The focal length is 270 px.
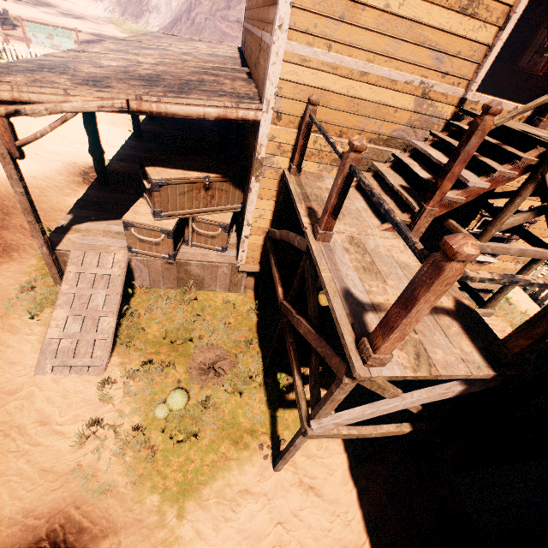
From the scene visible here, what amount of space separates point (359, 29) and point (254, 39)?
3.60 m

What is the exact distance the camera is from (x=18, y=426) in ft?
13.5

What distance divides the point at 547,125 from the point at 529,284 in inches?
192

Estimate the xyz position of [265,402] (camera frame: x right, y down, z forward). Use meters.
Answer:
(-0.15, 2.41, 5.12)

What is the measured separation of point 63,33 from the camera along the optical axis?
18.3 m

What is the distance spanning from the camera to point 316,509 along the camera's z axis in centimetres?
412

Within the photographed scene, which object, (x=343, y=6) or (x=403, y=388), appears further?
(x=403, y=388)

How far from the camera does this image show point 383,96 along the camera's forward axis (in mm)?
4344

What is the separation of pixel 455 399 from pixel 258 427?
3167 millimetres

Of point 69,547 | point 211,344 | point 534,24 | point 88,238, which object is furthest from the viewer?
point 534,24

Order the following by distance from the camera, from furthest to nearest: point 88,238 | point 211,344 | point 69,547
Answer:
point 88,238
point 211,344
point 69,547

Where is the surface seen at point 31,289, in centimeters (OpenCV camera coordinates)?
(-518, 34, 585)

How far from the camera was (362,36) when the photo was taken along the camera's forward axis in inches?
150

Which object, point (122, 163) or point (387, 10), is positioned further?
point (122, 163)

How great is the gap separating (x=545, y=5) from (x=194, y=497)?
1431cm

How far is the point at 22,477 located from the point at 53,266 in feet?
12.0

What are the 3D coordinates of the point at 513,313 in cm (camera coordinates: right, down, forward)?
(762, 127, 872)

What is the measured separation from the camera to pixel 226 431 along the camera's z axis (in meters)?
4.64

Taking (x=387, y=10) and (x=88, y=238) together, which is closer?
(x=387, y=10)

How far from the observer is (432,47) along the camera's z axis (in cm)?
398

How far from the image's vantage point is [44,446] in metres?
4.01

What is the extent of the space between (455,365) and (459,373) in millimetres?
80

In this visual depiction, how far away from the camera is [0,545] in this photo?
10.7 feet
